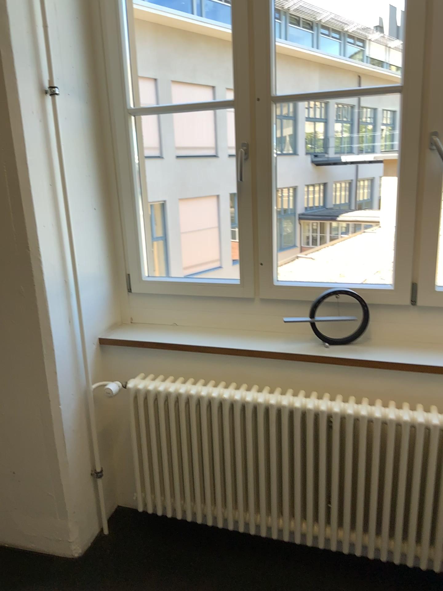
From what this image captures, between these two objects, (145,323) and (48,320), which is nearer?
(48,320)

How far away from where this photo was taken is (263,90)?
1881 mm

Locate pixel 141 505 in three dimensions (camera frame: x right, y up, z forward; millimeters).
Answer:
(-369, -1002, 2277)

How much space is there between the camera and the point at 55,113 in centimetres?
181

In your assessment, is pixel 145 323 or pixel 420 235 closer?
pixel 420 235

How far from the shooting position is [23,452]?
203 cm

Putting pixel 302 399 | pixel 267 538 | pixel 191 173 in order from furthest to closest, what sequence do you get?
pixel 191 173 → pixel 267 538 → pixel 302 399

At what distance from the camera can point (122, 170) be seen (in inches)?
84.1

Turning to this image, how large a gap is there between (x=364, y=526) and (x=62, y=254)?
5.40 feet

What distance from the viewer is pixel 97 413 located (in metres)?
2.23

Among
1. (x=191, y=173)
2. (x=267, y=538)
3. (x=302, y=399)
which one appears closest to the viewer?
(x=302, y=399)

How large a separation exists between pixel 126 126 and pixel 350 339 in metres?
1.30

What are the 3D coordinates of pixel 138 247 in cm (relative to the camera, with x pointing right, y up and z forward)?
(-38, 19, 227)

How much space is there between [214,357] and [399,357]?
724mm

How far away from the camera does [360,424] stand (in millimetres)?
1721

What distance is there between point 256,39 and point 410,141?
685 millimetres

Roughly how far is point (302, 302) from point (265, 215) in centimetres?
40

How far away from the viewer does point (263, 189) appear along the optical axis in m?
1.98

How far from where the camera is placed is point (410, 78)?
1.73 meters

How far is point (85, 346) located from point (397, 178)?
1438 mm

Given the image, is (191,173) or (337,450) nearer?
(337,450)

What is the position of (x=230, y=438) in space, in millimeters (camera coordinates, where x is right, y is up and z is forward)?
(40, -590, 1941)

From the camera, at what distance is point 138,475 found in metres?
2.23
